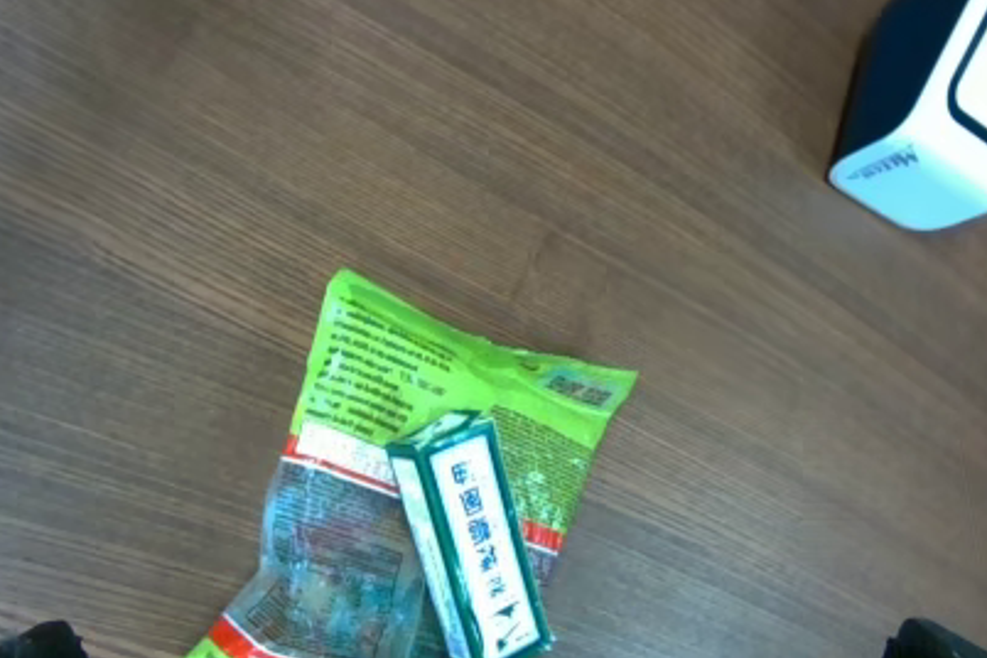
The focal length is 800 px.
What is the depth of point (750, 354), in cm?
40.8
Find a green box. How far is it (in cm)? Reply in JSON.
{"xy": [448, 462], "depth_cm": 28.4}
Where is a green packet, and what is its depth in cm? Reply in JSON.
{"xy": [322, 651], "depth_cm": 28.2}
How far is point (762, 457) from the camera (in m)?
0.411
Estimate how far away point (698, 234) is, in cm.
39.5
